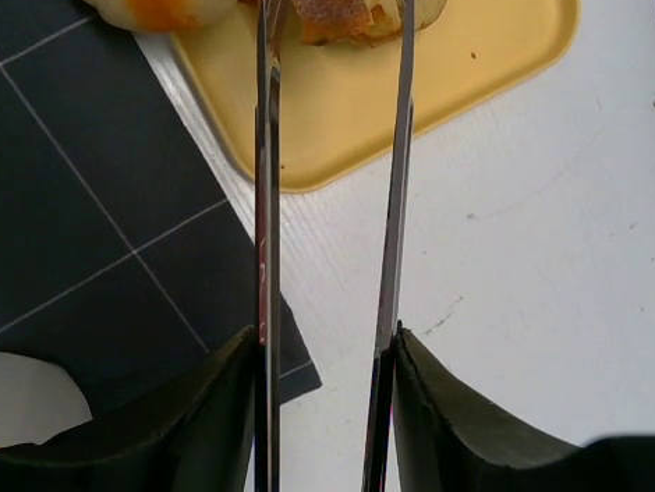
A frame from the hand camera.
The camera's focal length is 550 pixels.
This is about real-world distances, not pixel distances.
Can you measure point (257, 389) to point (68, 188)? Answer: about 0.169 metres
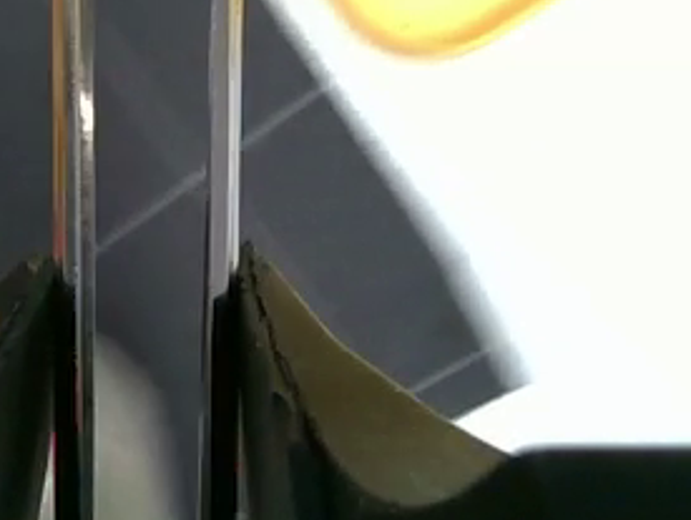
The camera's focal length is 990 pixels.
Can you measure point (383, 23) to point (232, 119)? Answer: about 0.056 metres
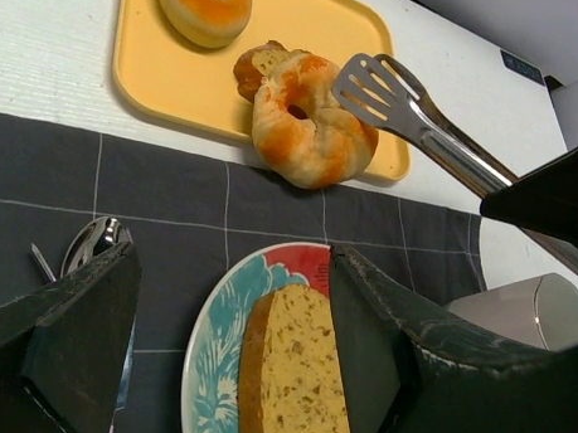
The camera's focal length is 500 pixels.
Can you measure point (98, 20) to point (111, 378)? Answer: about 0.328 metres
